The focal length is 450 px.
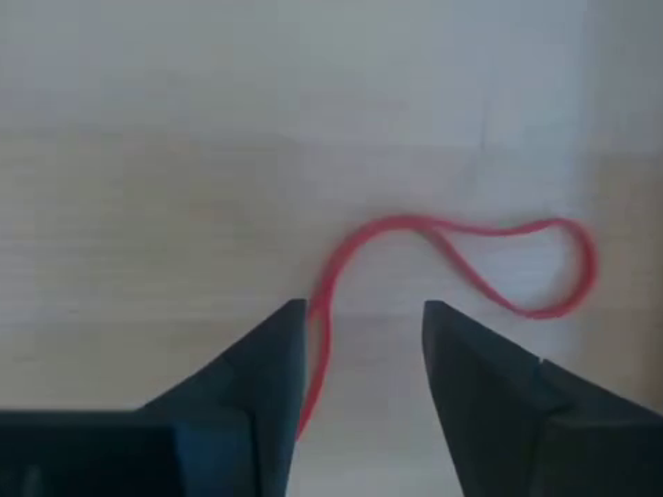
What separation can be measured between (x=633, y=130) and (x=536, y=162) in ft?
0.116

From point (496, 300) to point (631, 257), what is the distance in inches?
1.98

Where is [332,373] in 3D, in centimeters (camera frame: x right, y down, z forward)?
(0.0, 3.6, 13.1)

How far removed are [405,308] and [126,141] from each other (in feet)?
0.290

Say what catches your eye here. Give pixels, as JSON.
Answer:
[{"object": "red rubber band", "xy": [460, 262]}]

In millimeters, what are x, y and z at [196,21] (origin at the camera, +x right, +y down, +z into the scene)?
(-34, -57, 111)

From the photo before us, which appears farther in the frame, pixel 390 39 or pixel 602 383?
pixel 602 383

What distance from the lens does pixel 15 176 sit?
106mm

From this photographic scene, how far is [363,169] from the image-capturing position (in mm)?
125

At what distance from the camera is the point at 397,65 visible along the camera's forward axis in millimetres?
123

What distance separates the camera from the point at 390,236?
129 mm

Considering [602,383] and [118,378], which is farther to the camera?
[602,383]

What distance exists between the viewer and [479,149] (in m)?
0.131

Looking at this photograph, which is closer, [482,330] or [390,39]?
[482,330]

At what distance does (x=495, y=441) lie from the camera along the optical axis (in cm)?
7.1

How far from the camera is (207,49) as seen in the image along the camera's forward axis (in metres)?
0.112

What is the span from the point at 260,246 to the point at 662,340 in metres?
0.141

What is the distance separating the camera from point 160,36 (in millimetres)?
109
